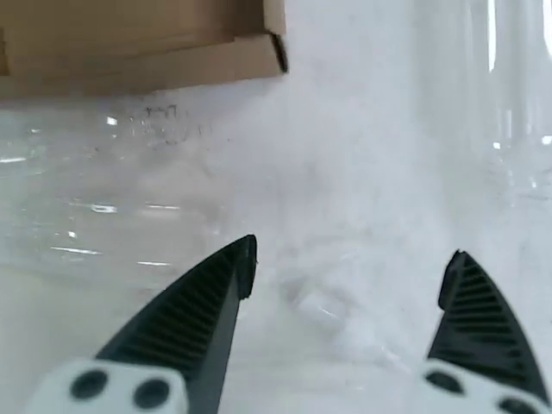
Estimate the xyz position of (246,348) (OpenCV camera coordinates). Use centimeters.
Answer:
(-2.0, 7.5, 20.7)

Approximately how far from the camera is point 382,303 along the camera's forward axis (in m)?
0.200

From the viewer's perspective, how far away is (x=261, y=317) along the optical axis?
206 millimetres

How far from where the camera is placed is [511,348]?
8.5cm

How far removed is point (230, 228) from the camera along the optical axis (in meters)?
0.209

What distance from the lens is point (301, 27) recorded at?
0.205m

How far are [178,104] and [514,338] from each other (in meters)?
0.186

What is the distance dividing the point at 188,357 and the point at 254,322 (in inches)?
4.92

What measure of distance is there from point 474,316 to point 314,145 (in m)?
0.126

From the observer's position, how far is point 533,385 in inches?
2.95

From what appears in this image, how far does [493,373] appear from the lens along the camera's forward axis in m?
0.078

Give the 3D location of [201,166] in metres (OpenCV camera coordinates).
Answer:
(-0.045, -0.022, 0.210)

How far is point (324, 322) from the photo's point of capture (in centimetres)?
20.3

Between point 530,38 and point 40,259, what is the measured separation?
285 mm
